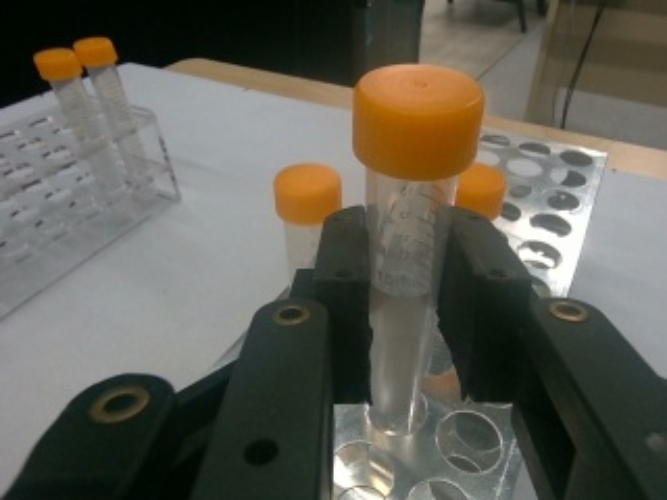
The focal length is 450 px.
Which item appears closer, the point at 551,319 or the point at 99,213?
the point at 551,319

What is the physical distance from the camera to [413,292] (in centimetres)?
8.5

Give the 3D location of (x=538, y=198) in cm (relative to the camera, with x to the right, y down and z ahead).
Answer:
(10.2, -2.5, 21.8)

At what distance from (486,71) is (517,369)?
2714 mm

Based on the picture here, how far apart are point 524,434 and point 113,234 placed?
12.57 inches

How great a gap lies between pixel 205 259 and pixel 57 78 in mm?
133

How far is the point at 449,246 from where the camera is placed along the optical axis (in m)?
0.086

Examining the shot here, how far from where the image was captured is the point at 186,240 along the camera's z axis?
329 mm

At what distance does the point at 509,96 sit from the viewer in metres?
2.181

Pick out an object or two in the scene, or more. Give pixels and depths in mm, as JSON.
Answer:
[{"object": "orange-capped tube", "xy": [409, 251], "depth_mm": 77}]

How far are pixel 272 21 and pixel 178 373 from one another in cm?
137.4

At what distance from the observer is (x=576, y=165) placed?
0.788 ft

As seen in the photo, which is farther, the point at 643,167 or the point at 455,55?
the point at 455,55

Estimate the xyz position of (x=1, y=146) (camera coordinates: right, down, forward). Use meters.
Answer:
(-0.208, -0.065, 0.302)

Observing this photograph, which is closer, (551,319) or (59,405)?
(551,319)

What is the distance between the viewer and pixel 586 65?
129.2 cm

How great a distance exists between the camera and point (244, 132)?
456mm

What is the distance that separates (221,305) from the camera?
279mm
